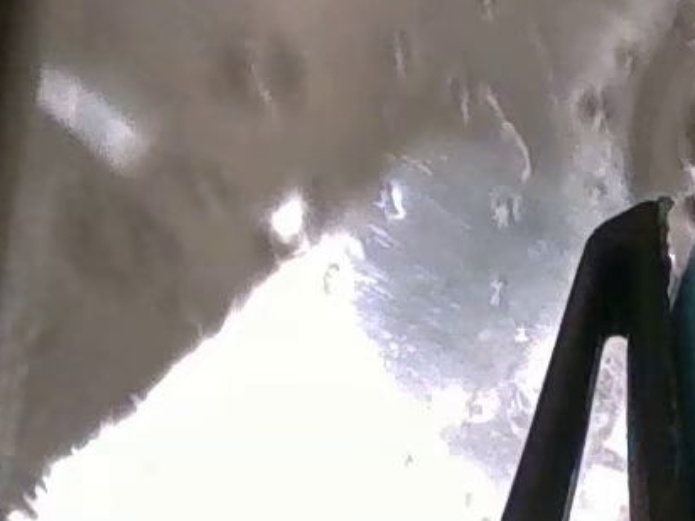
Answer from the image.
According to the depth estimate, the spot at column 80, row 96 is 34.2 cm from the camera.
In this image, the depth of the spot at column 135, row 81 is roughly 34.2 cm.
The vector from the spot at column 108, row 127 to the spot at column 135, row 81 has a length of 1.6 cm.
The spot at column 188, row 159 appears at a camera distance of 34.4 cm.
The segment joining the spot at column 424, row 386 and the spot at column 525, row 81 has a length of 10.0 cm.
